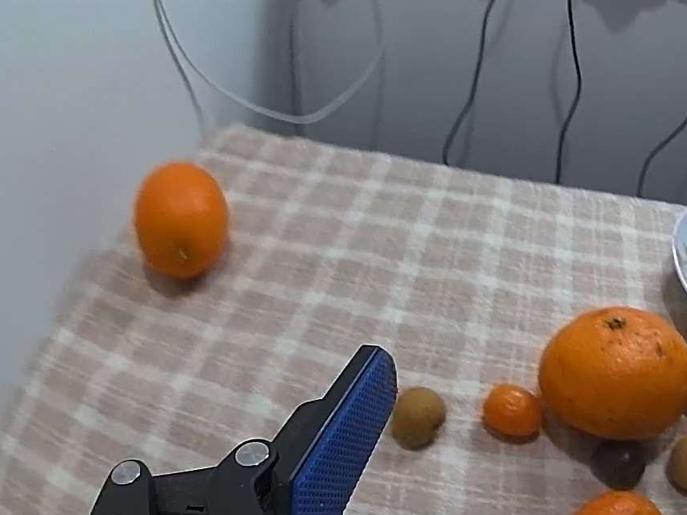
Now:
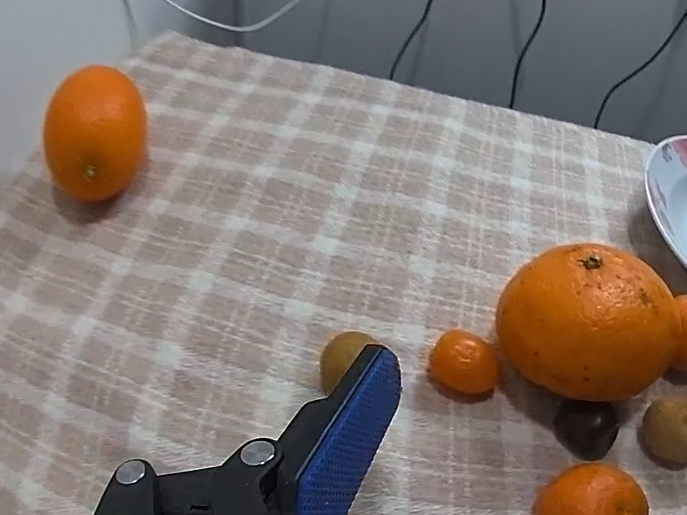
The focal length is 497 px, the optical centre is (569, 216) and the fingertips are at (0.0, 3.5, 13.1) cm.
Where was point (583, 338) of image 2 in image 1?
[607, 386]
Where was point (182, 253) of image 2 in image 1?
[267, 323]
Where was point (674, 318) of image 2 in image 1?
out of view
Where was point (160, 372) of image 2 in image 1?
[252, 420]
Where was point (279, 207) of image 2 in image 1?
[351, 283]
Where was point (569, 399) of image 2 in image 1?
[601, 439]
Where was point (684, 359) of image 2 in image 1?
out of view
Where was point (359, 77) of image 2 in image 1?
[414, 164]
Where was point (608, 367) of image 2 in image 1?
[629, 409]
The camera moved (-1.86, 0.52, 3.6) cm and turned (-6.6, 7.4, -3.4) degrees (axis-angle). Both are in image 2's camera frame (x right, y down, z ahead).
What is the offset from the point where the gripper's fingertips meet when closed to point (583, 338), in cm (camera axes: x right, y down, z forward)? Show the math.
In image 1: (607, 386)
Lens distortion: small
Without the rotation = (607, 386) rotated by (6.6, -7.4, 3.4) degrees = (534, 324)
Parallax in x = 534 - 583 = -49 px
Pixels from centre = 534 - 569 = -35 px
Depth = (focal length × move right - pixels from centre × move ahead) / parallax = (497 × (-1.86) - (-35) × 3.6) / (-49) = (-924.42 - (-126)) / (-49) = -798.42 / (-49) = 16.3 cm
Right of the camera = (x - centre x) × depth / focal length = (583 - 569) × 16.3 / 497 = 0.5 cm
Down from the camera = (y - centre y) × depth / focal length = (338 - 216) × 16.3 / 497 = 4.0 cm
Offset = (right, down, depth) - fingertips = (0.5, 4.0, 16.3) - (0.0, 3.5, 13.1) = (0.5, 0.5, 3.2) cm
Would closing now pinch that exact spot? no
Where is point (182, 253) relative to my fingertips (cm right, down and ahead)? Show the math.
In image 1: (267, 323)
Lens distortion: too large to triangulate
Estimated depth ≈ 17.4 cm
Right of the camera ≈ -17.5 cm
Down from the camera ≈ 1.7 cm
Offset = (right, down, depth) - fingertips = (-17.5, 1.7, 17.4) - (0.0, 3.5, 13.1) = (-17.5, -1.8, 4.3) cm
Would closing now pinch that exact spot? no
